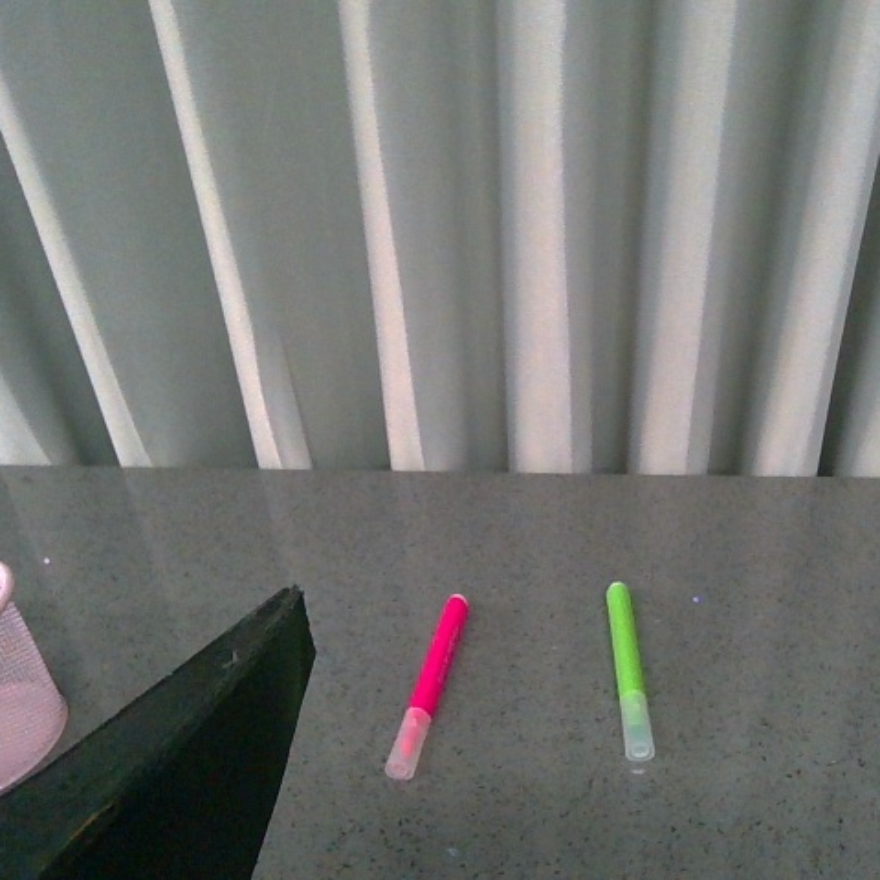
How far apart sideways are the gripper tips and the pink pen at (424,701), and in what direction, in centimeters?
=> Left 7.4 cm.
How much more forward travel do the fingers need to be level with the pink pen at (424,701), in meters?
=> 0.213 m.
